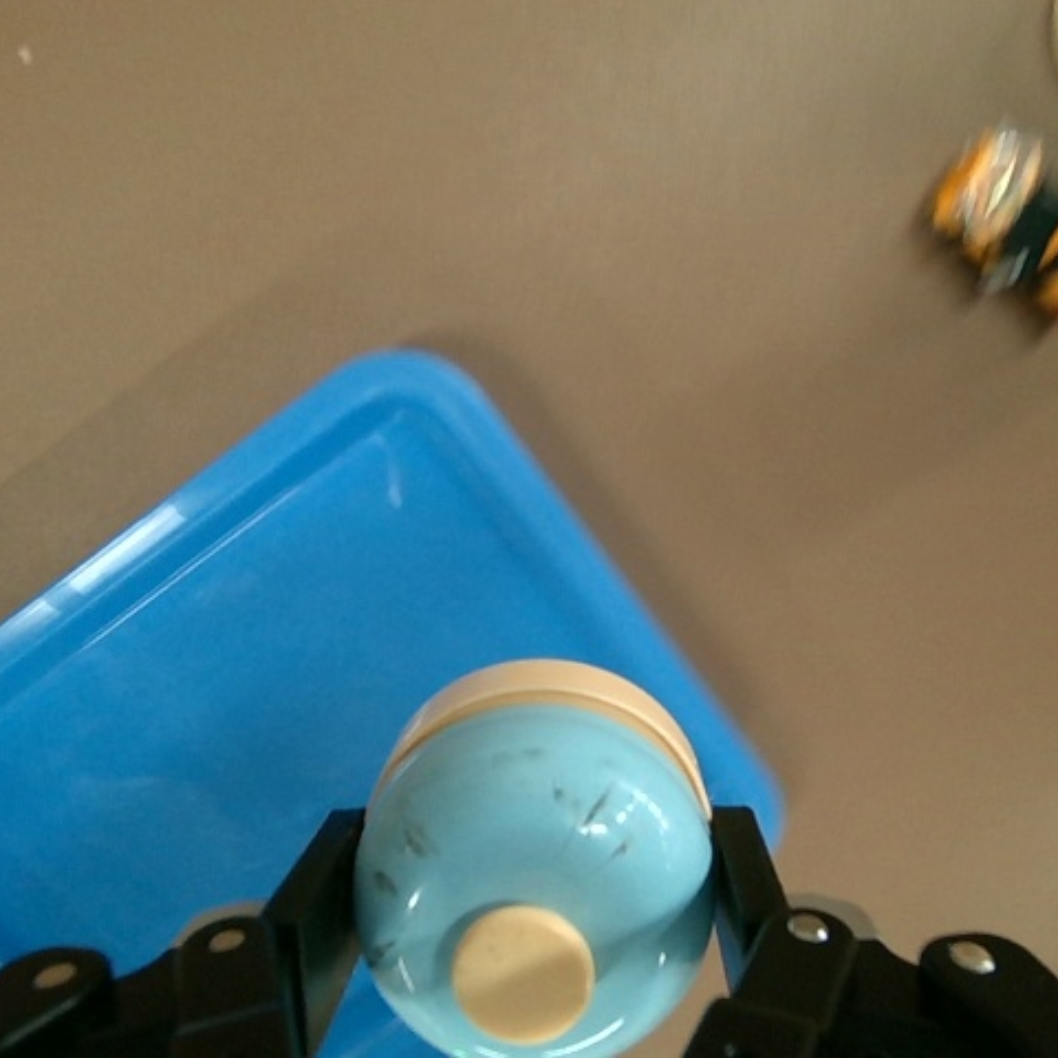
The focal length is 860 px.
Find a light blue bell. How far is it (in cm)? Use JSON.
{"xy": [536, 869], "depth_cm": 11.7}
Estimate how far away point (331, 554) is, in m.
0.334
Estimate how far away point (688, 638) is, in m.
0.363
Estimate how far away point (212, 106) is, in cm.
29.8
